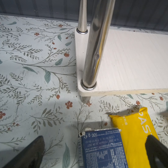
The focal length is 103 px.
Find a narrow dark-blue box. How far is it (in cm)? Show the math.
Location: (103, 151)
Edges: (82, 155), (124, 150)
Apparent size = √((124 − 82)² + (155 − 150)²) = 42 px
Physical size ≈ 6.9 cm
Depth = focal length × physical size / apparent size = 103 × 6.9 / 42 = 16.9 cm
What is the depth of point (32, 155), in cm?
7.7
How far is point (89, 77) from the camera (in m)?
0.167
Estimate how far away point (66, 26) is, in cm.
39.0
